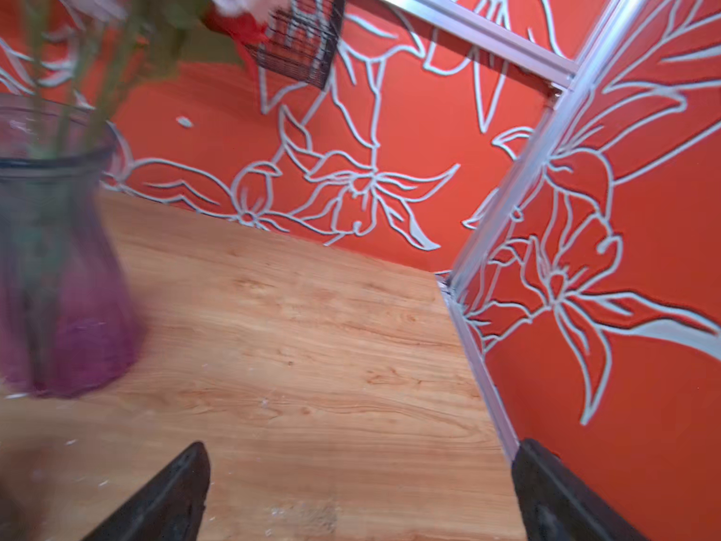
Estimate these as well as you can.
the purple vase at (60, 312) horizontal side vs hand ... left
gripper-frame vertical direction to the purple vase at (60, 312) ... down
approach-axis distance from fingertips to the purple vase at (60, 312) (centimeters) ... 15.4
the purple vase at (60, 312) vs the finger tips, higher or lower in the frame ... higher
